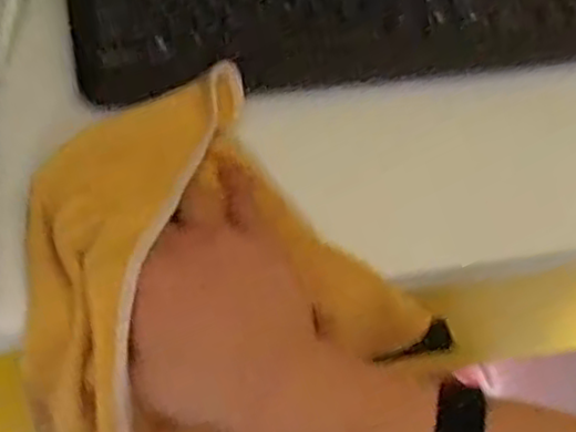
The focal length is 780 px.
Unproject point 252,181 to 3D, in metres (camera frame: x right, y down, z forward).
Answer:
(-0.020, -0.019, 0.433)

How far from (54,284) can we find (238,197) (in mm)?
107

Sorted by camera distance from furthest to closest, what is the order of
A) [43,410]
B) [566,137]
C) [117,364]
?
[566,137], [43,410], [117,364]

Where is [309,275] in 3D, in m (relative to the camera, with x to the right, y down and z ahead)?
(0.011, 0.031, 0.397)

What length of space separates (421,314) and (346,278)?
49mm

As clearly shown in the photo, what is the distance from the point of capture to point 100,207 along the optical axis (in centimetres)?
39.3

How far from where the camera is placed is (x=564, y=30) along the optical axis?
545 mm

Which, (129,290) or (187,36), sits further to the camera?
(187,36)

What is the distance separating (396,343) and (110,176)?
17.4 centimetres

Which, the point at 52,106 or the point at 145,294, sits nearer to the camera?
the point at 145,294

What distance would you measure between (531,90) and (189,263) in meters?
0.28

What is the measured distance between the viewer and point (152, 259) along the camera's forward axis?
37.4 centimetres

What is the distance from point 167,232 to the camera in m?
0.39

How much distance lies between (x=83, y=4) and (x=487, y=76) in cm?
26.8

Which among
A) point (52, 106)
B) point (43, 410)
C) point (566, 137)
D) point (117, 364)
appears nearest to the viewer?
point (117, 364)

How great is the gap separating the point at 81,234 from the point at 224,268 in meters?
0.07

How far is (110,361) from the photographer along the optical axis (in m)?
0.36

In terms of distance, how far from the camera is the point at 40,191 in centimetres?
40.1

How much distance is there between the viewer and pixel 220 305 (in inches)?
14.75

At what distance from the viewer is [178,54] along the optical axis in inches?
18.75

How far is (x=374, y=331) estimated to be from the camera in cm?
40.4

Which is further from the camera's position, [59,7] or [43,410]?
[59,7]

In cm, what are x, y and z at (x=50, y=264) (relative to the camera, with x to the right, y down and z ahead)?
(-12.0, 2.4, 38.3)
